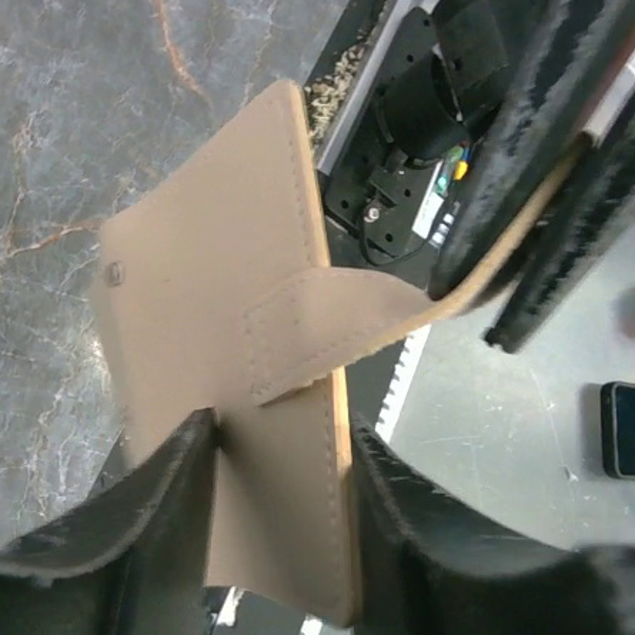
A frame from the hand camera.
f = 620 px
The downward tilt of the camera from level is 57°.
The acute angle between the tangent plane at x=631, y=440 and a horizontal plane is 1°.
